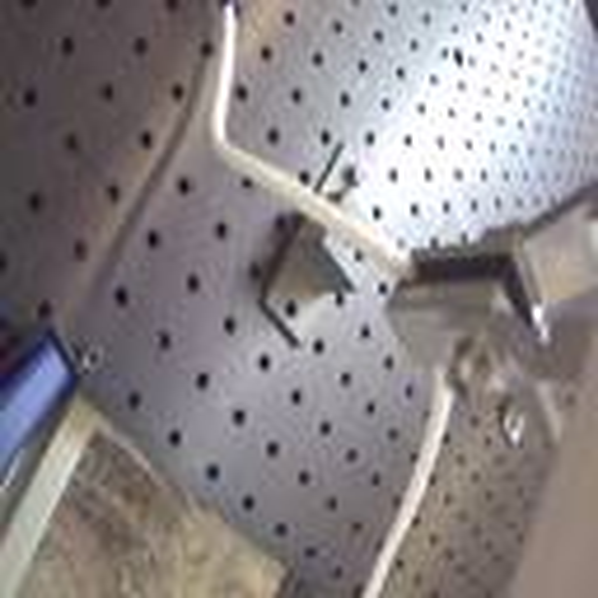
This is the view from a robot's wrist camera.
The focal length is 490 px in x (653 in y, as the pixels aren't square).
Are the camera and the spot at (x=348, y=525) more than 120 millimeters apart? yes
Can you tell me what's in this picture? A shiny grey surface full of small dark holes has a grey angled fixture on it, with a white cable running across to some grey hardware on the right.
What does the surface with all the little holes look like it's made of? It looks like it's made of metal.
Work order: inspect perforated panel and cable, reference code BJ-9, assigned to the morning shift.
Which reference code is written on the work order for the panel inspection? The reference code is BJ-9.
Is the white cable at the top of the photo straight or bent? Bent
